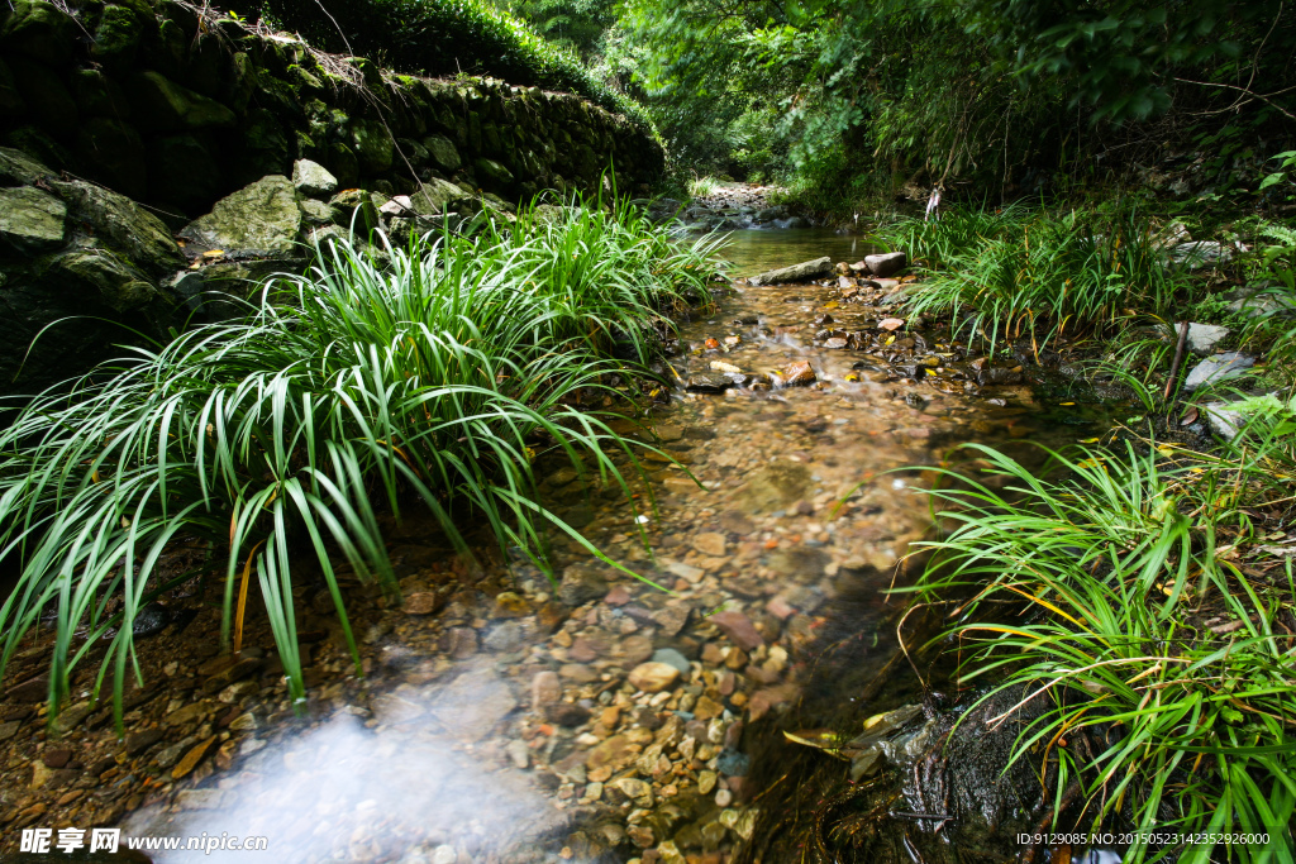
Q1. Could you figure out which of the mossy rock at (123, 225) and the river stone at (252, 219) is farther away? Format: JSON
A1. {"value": "river stone"}

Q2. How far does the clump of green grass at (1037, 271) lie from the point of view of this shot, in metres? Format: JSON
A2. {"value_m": 2.56}

